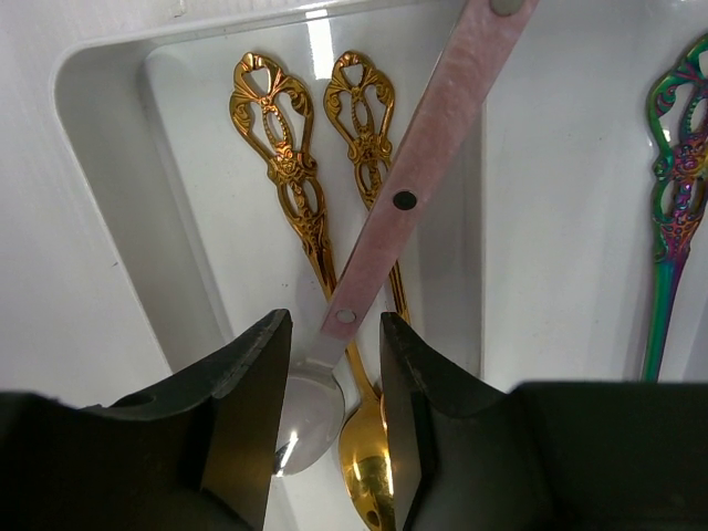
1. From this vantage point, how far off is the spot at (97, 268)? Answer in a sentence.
From the viewpoint of this photo, the spot at (97, 268) is 171 mm away.
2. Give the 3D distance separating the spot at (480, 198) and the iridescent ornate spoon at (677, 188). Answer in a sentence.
The actual distance between the spot at (480, 198) and the iridescent ornate spoon at (677, 188) is close to 57 mm.
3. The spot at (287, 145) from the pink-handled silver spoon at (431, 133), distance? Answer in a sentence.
Between the spot at (287, 145) and the pink-handled silver spoon at (431, 133), the distance is 55 mm.
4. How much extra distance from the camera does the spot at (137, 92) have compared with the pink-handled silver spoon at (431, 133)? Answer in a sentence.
Measured from the camera, the spot at (137, 92) sits behind the pink-handled silver spoon at (431, 133) by 37 mm.
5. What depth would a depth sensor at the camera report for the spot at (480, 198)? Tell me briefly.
The spot at (480, 198) sits 137 mm from the camera.
